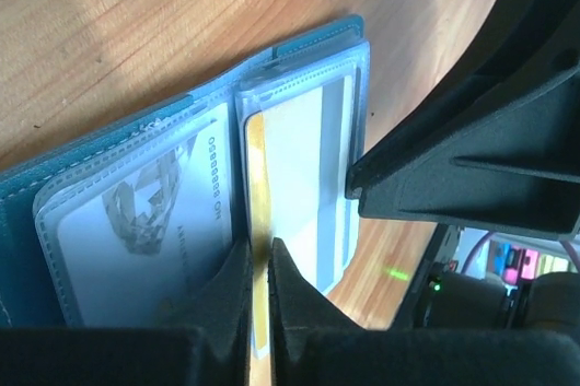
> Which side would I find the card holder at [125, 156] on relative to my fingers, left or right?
Left
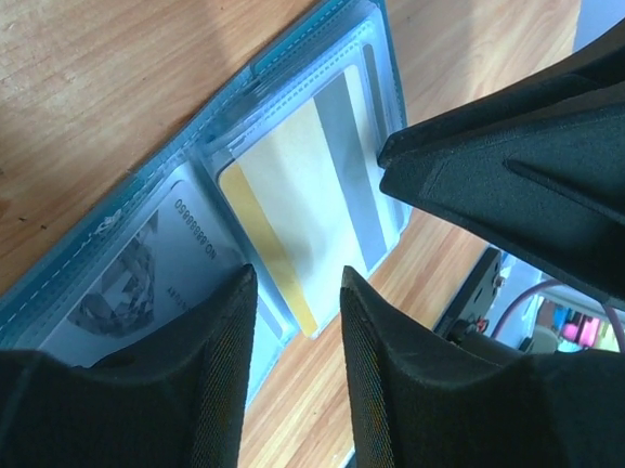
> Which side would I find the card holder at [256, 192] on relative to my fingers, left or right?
Left
